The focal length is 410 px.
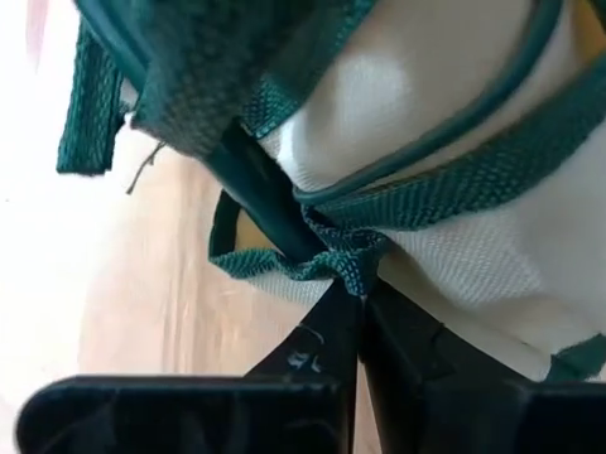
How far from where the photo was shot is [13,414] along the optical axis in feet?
0.716

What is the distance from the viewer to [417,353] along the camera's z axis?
0.213 ft

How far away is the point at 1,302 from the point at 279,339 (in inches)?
6.12

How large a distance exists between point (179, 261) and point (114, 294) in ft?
0.130

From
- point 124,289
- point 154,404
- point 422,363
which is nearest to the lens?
point 154,404

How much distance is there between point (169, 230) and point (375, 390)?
15.5 centimetres

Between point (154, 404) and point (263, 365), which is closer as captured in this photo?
point (154, 404)

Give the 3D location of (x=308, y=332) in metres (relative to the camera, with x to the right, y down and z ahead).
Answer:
(0.001, 0.019, 0.073)

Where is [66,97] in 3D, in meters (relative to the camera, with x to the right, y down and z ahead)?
(-0.131, -0.072, 0.231)

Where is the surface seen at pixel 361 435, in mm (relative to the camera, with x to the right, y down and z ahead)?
(27, 95, 183)

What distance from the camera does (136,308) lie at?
212 mm

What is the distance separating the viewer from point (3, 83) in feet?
0.785

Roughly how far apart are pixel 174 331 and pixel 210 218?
59mm

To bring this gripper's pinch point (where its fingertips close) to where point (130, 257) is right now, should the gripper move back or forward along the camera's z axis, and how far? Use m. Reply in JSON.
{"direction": "forward", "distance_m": 0.106}

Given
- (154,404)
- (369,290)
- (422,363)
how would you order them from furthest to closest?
(369,290) > (422,363) > (154,404)

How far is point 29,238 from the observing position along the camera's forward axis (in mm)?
227

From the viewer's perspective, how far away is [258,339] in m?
0.199

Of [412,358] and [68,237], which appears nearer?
[412,358]

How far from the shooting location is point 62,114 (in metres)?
0.231

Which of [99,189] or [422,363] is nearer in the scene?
[422,363]

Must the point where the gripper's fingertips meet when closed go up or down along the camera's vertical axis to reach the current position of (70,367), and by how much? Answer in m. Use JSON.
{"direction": "down", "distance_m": 0.053}

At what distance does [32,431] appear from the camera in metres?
0.037

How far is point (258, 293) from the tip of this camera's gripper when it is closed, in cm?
10.0

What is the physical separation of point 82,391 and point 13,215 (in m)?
0.241

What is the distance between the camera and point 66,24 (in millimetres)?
236

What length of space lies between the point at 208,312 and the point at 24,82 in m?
0.170

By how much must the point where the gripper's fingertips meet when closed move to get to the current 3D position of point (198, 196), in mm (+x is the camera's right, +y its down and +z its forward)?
(-68, -36, 103)
